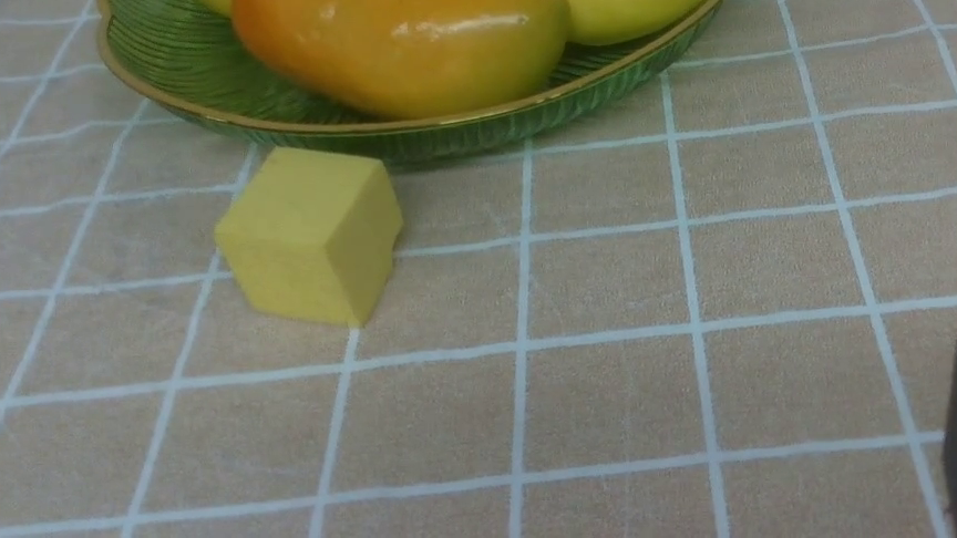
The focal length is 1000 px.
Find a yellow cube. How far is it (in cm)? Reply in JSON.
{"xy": [309, 233], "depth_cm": 26.8}
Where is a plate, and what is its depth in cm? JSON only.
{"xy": [172, 40], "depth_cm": 36.6}
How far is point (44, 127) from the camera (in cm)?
37.1
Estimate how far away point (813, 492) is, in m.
0.238
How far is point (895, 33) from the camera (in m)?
0.362
